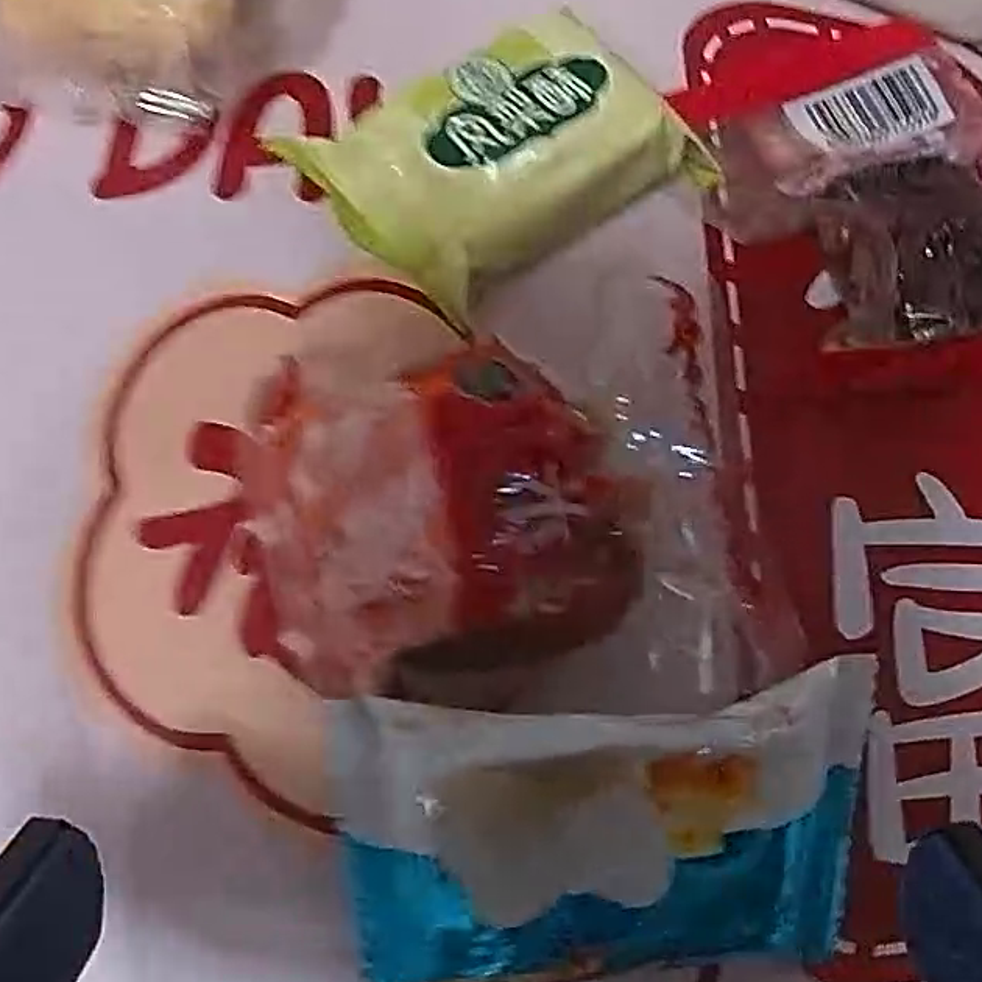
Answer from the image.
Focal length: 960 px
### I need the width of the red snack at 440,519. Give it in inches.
Around 2.1 in across.

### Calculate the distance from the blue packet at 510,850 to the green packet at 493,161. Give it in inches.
About 4.3 in.

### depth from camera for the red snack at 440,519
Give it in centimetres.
Its depth is about 12.2 cm.

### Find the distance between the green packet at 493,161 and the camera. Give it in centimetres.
Close to 15.3 cm.

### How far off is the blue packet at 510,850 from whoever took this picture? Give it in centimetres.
Approximately 12.0 cm.

